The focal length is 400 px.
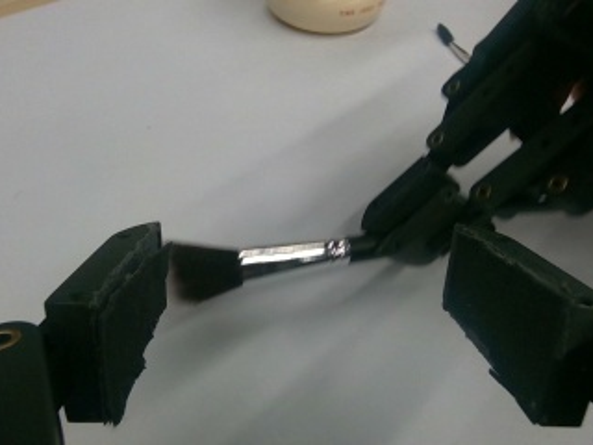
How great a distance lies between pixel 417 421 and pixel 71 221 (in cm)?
18.8

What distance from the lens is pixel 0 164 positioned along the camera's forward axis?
0.223 meters

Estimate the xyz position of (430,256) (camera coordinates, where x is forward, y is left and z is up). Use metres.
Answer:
(0.172, -0.056, -0.014)

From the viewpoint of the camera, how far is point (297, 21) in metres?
0.327

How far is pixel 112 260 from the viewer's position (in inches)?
3.05

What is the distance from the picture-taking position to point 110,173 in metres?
0.226

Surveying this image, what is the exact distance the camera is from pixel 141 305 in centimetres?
8.2

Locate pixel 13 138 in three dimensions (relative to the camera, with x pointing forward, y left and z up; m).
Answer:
(0.237, 0.175, 0.052)

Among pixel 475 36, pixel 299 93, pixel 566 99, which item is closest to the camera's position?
pixel 566 99

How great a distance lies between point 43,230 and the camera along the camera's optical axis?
7.81 inches

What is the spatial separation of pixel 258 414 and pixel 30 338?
0.373 feet

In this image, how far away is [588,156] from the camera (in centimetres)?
13.6

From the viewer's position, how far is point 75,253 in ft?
0.630

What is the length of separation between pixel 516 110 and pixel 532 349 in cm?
11.2

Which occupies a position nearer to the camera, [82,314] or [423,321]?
[82,314]

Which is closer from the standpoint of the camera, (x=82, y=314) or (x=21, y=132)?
(x=82, y=314)

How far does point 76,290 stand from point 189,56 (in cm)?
27.8

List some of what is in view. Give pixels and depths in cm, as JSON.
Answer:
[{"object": "makeup brush", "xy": [249, 260], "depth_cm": 15.9}]
